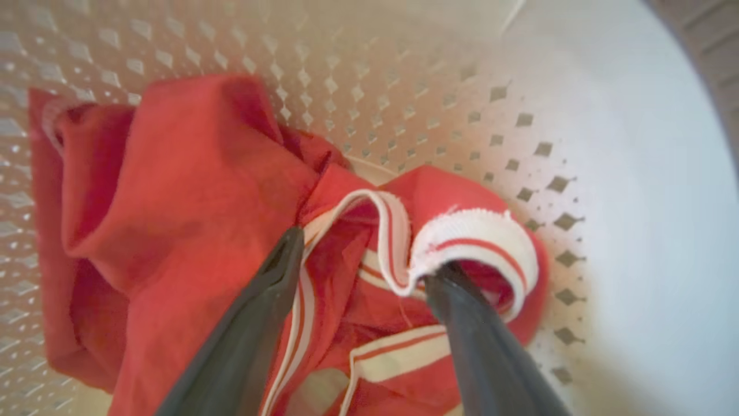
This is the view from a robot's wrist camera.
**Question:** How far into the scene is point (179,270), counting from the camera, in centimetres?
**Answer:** Roughly 10.1 centimetres.

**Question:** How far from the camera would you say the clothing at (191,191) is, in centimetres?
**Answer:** Roughly 9.6 centimetres.

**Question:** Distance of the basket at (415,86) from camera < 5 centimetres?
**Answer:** No.

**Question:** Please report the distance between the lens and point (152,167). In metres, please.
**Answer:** Roughly 0.095 metres.

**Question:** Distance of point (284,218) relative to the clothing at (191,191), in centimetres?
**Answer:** Roughly 3.3 centimetres.

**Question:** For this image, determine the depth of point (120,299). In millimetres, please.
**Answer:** Roughly 123 millimetres.

